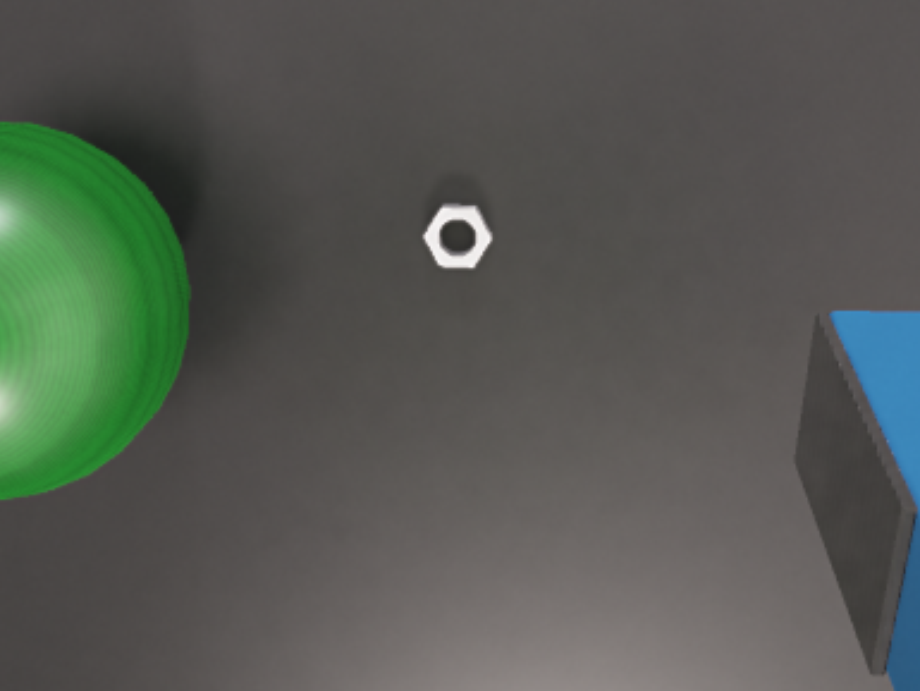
**How far does the hand have to reach forward to get level with the nut at pixel (443, 249), in cm? Round it.**
9 cm.

**How far does the hand have to reach forward to get level with the ball at pixel (13, 300), in cm? Round it.**
5 cm.

**How far does the hand have to reach forward to get level with the spot at pixel (851, 70), in cm? Round it.**
10 cm.

**How far does the hand have to reach forward to get level with the spot at pixel (718, 407), in cm? Round it.**
8 cm.

**How far does the hand have to reach forward to get level with the spot at pixel (58, 443), in cm? Round it.**
5 cm.

**Find the gripper-frame vertical offset from the pointing axis to the spot at pixel (58, 443). Give it in cm. Round it.**
Down 4 cm.

